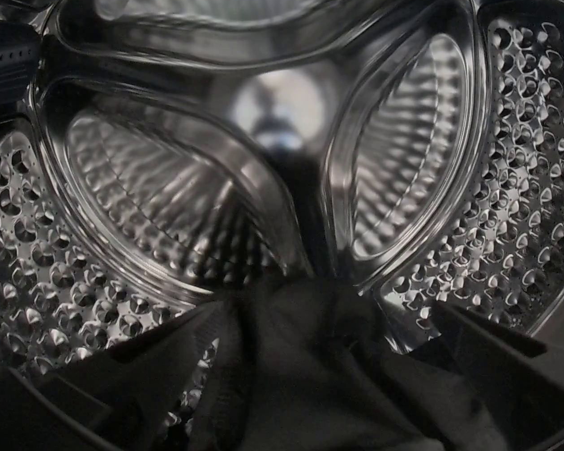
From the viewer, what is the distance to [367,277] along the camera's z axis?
307 millimetres

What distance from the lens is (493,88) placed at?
17.0cm

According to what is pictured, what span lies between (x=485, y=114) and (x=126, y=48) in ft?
1.27

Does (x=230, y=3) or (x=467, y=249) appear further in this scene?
(x=467, y=249)

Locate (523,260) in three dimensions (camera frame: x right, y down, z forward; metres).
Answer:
(0.240, 0.048, 0.160)

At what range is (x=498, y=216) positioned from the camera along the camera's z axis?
0.20 meters

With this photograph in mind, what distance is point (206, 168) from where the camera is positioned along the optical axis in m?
0.20

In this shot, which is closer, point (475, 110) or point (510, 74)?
point (510, 74)

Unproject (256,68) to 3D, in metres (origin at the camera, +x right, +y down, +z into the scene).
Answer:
(-0.023, -0.116, 0.150)

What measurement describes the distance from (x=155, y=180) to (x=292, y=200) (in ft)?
0.39

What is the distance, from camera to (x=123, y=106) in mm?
167

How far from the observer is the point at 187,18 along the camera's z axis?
5.34 inches

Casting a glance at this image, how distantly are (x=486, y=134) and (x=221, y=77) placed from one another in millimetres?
302

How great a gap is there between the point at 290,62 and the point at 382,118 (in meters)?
0.10

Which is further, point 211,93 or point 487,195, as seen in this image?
point 487,195

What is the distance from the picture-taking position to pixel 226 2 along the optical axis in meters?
0.13

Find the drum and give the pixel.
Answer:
(269, 111)

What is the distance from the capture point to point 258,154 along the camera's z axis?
189 mm
